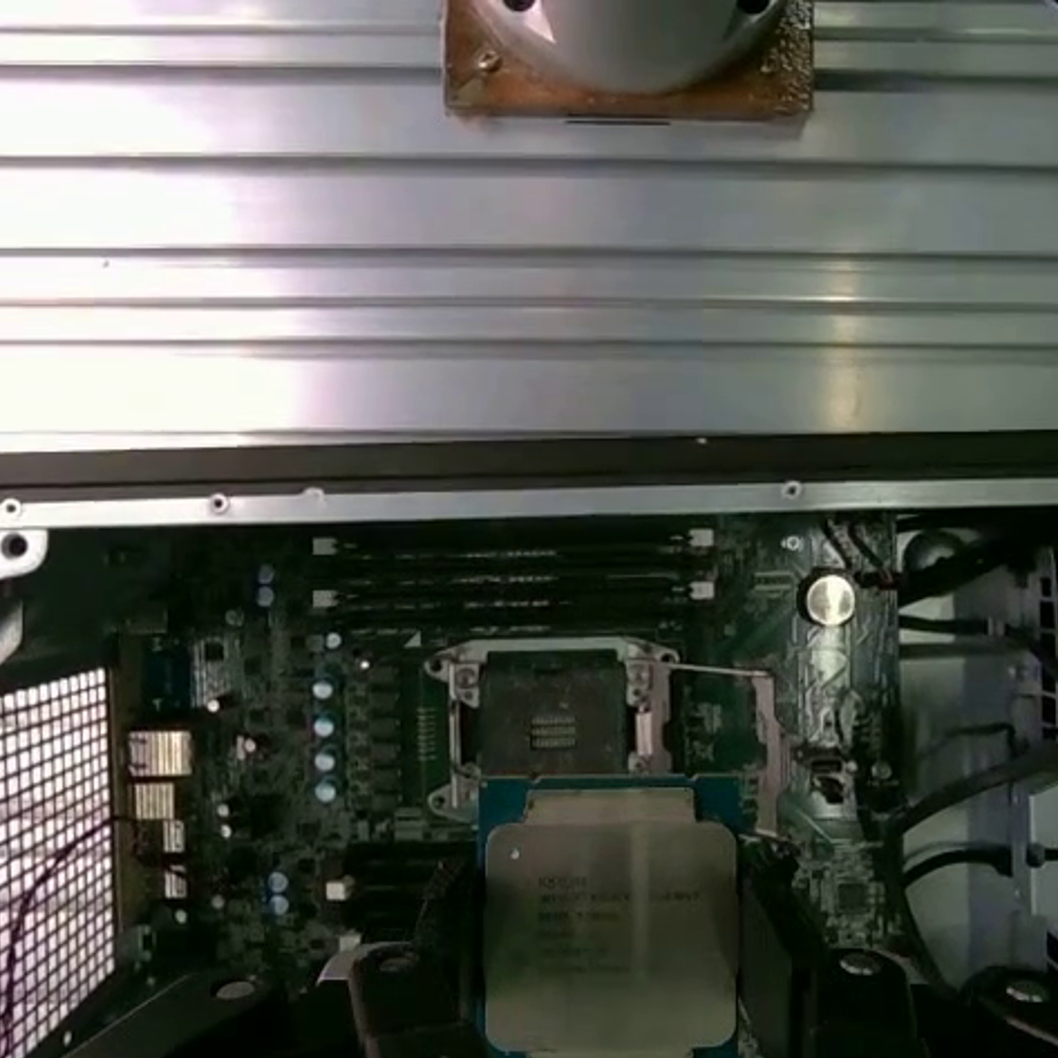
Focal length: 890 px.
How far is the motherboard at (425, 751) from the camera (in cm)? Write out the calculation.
Physical size ~ 30.1 cm
Edge pixels: (132, 762), (897, 734)
Apparent size = sqrt((897 - 132)**2 + (762 - 734)**2) = 766 px
Distance from the camera = focal length * physical size / apparent size = 890 * 30.1 / 766 = 35.0 cm
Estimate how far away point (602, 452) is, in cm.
21.2
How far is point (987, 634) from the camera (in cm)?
38.2
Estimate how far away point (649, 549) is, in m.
0.360
